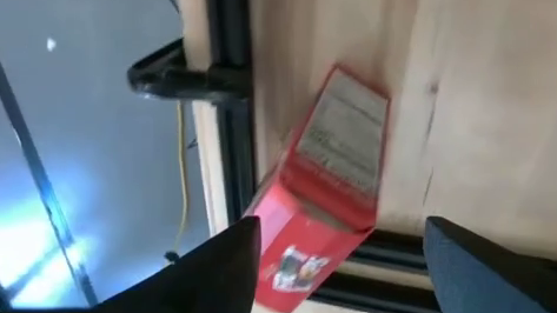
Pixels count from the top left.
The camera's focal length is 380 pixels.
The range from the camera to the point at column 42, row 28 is 56.7 in.
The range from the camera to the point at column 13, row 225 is 84.9 in.
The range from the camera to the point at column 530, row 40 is 7.5 in.
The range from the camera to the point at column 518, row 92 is 8.0 in.
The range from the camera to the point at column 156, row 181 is 66.3 in.
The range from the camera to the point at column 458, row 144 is 9.0 in.
